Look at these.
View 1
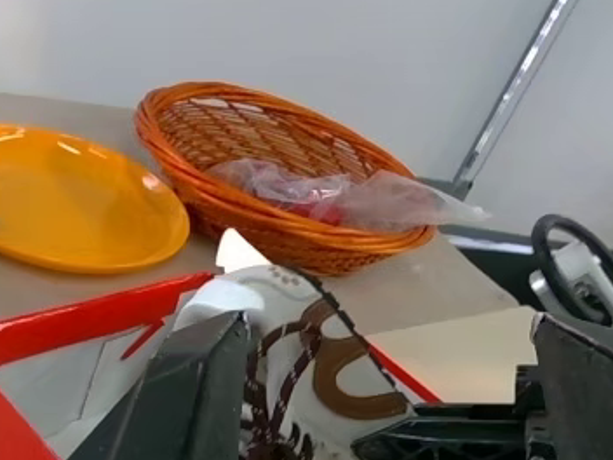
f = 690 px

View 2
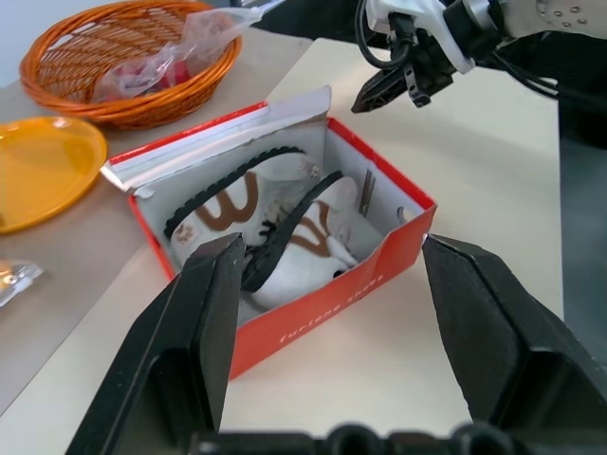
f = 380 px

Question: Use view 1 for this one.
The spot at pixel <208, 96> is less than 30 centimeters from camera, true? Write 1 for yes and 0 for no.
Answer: 0

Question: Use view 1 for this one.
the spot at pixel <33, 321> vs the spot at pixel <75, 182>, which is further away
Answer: The spot at pixel <75, 182>.

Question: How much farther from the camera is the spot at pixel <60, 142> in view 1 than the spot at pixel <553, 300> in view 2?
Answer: 27.4 centimeters.

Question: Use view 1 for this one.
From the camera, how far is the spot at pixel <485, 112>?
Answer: Approx. 102.6 centimeters.

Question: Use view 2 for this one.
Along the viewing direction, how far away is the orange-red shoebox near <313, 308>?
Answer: Approx. 25.2 centimeters.

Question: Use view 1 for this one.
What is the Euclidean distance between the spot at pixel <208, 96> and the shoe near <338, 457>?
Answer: Approx. 46.3 centimeters.

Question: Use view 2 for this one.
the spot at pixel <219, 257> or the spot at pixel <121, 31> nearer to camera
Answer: The spot at pixel <219, 257>.

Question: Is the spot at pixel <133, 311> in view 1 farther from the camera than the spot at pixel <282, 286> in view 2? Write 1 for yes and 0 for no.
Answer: 1

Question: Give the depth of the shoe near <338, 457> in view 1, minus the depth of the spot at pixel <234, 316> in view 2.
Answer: 17.9 centimeters.

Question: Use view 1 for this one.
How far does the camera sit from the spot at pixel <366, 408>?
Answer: Approx. 26.8 centimeters.

